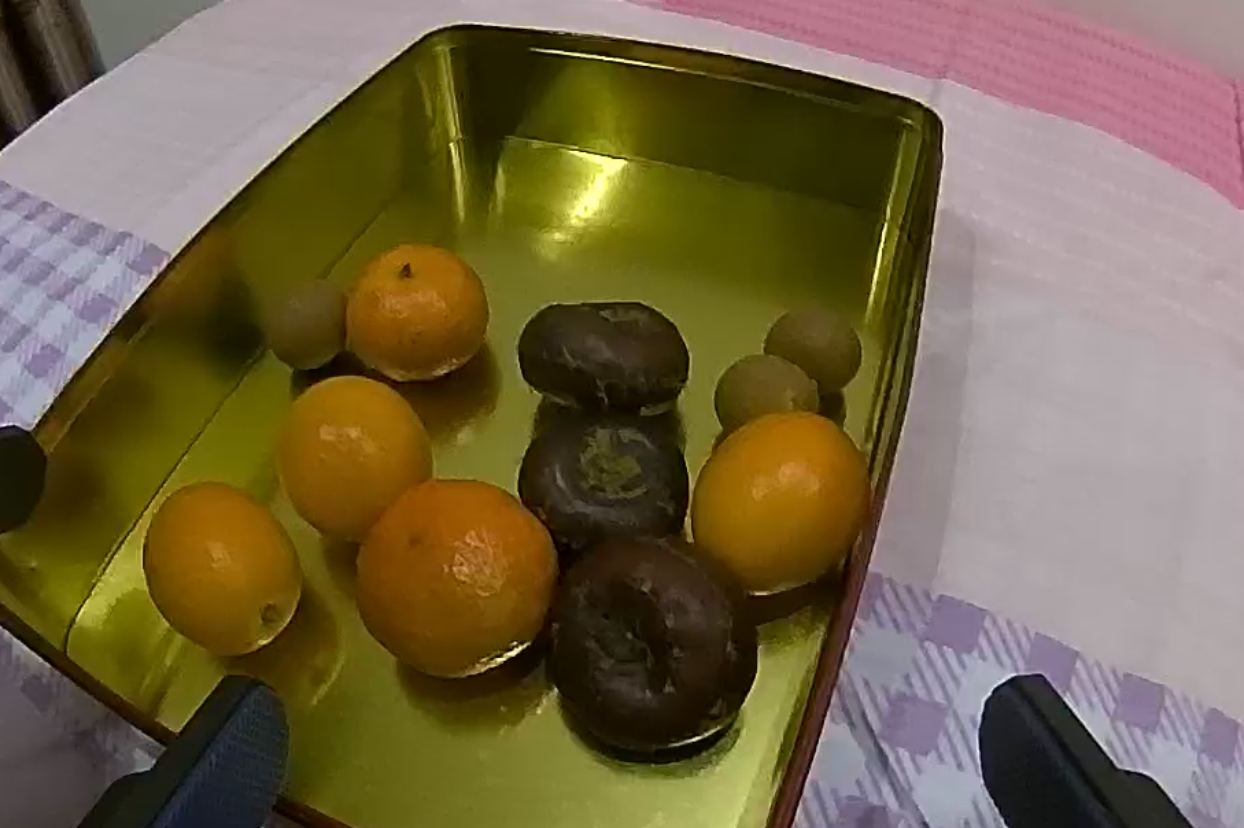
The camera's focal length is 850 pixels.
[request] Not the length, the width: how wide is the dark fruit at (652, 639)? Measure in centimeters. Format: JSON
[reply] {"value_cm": 4.0}
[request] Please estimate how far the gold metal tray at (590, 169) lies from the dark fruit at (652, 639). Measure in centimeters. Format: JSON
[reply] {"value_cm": 18.4}
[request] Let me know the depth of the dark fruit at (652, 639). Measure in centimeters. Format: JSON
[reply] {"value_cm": 15.2}
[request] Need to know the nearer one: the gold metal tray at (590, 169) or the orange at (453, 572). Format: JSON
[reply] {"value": "orange"}
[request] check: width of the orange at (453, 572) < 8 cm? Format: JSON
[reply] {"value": true}
